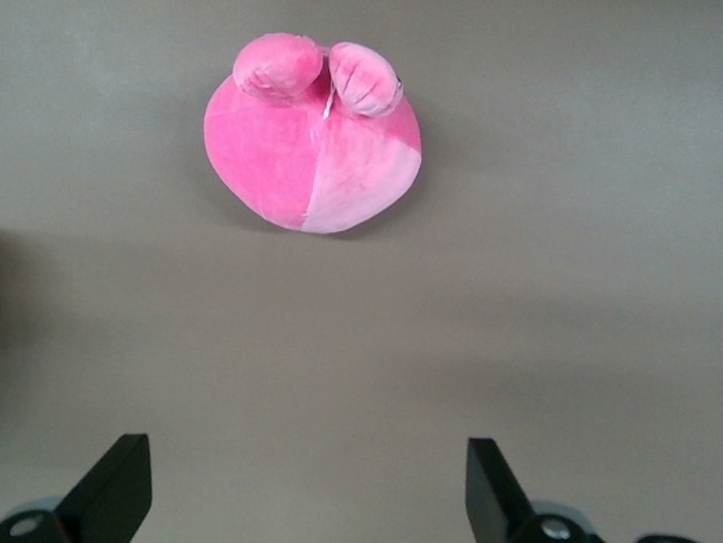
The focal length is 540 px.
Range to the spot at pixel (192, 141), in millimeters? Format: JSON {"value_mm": 526}
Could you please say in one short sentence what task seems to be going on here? The gripper seems to be approaching an object to pick it up.
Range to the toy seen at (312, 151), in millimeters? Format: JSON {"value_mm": 387}
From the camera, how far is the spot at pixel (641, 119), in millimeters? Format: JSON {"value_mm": 535}
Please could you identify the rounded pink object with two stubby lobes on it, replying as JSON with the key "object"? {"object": "plush toy"}
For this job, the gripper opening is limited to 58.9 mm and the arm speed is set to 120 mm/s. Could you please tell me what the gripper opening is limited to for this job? 58.9 mm
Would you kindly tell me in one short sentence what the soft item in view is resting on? The pink plush item is on a plain grey surface.
